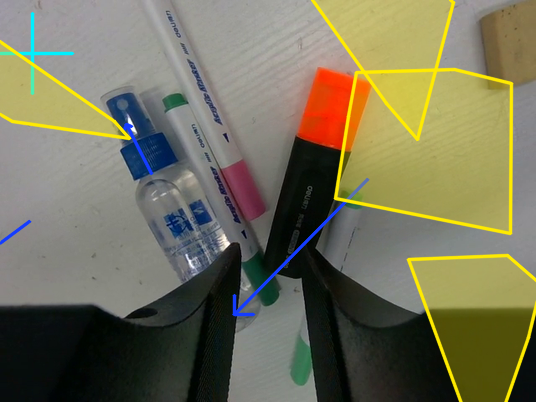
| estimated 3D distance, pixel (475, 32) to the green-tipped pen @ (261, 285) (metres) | 0.160 |
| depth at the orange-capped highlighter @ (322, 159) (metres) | 0.153 |
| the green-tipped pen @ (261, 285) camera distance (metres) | 0.180 |
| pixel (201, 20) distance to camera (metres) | 0.155 |
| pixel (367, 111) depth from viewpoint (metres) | 0.159 |
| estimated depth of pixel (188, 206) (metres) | 0.162 |
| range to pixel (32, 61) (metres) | 0.166 |
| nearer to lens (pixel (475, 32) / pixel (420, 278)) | pixel (475, 32) |
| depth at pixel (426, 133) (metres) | 0.160 |
